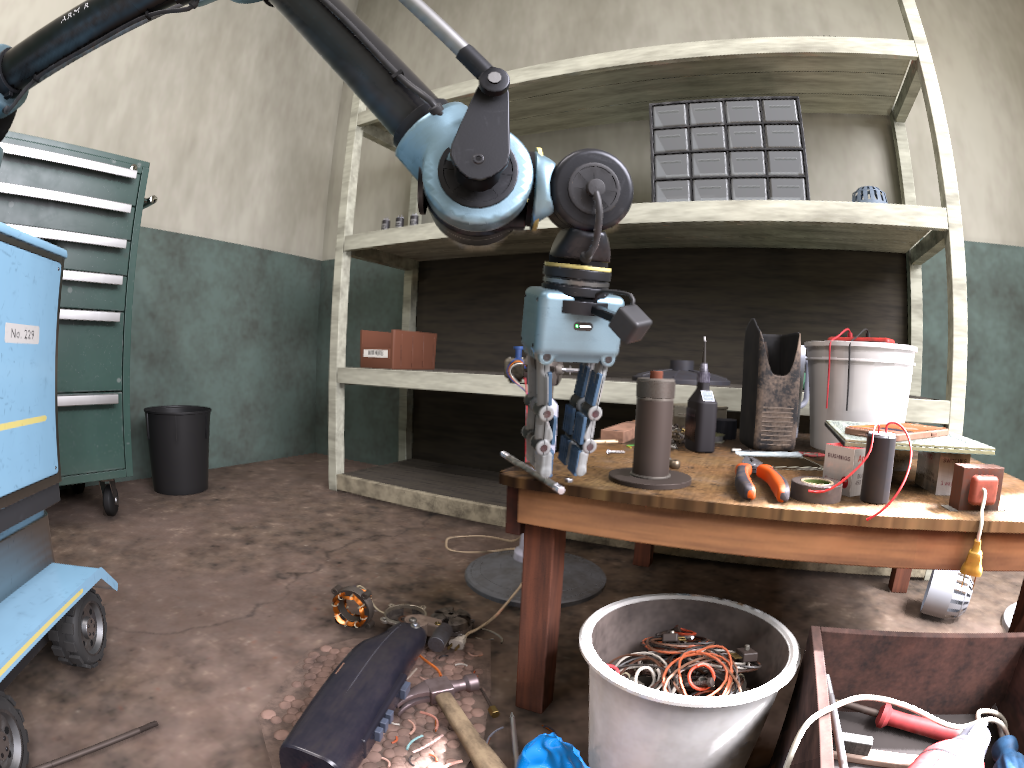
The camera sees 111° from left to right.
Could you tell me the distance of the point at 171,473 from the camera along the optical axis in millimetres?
1417

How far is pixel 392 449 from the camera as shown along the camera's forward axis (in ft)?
7.015

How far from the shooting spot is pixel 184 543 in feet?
3.495

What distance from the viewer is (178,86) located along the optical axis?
4.971 feet

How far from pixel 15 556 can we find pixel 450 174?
70.5cm

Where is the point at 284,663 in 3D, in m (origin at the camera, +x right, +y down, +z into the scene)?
(-0.340, 0.417, 0.665)

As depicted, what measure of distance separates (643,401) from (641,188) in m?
1.306

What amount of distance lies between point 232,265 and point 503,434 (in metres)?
1.270

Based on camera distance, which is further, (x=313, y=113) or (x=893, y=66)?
(x=313, y=113)

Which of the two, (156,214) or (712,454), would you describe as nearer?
(712,454)

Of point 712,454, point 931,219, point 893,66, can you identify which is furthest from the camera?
point 893,66

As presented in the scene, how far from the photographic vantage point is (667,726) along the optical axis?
39.4 centimetres

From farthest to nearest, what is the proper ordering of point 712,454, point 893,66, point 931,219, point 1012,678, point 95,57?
1. point 95,57
2. point 893,66
3. point 931,219
4. point 712,454
5. point 1012,678

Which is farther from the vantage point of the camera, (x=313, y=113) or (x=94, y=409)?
(x=313, y=113)

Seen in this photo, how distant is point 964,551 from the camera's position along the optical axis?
14.44 inches

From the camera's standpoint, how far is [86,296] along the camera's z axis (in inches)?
39.50

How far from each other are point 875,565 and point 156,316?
2062 millimetres

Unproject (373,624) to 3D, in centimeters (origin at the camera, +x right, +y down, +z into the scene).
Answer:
(-23.4, 40.6, 81.1)

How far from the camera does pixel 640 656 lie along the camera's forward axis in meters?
0.514

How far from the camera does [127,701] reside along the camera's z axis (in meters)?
0.479

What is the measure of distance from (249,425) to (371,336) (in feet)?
2.493

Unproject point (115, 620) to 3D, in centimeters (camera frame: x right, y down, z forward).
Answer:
(-67.8, 40.4, 66.4)

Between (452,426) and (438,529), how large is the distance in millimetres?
643
